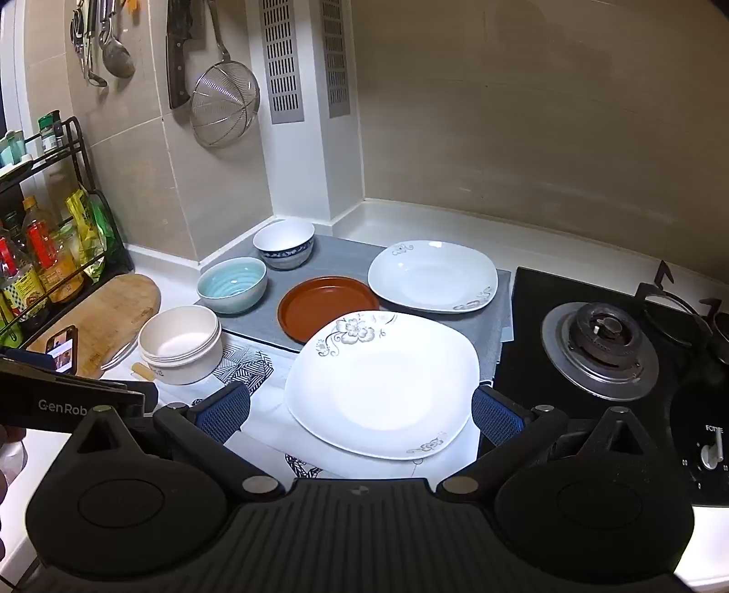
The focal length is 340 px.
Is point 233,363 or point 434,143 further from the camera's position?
point 434,143

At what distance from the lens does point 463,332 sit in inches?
17.82

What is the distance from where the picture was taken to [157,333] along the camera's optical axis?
1.481ft

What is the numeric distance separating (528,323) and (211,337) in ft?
1.480

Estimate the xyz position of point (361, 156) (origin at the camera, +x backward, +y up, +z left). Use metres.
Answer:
(-0.685, 0.334, 0.027)

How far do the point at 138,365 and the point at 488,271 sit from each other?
59.5cm

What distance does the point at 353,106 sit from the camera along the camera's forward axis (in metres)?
0.608

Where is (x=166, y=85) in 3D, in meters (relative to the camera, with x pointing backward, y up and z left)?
(-0.370, 0.349, 0.321)

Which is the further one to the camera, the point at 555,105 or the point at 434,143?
the point at 434,143

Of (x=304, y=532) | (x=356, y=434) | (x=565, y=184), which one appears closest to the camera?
(x=304, y=532)

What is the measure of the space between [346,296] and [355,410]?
21.2cm

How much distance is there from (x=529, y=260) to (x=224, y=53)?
26.85 inches

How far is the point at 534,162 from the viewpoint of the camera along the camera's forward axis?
21.54 inches

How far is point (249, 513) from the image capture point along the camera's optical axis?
4.8 cm

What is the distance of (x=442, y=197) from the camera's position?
675 millimetres

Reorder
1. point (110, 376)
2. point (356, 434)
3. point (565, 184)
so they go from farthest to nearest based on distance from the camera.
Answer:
point (565, 184) → point (110, 376) → point (356, 434)

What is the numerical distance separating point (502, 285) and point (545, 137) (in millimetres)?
296

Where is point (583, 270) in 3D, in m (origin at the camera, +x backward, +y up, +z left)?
(-0.581, 0.081, -0.414)

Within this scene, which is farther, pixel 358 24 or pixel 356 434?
pixel 358 24

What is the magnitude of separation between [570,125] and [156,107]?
27.59 inches

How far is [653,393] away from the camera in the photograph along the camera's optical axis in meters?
0.352

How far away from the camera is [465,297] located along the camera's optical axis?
514mm

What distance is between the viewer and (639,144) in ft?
1.385
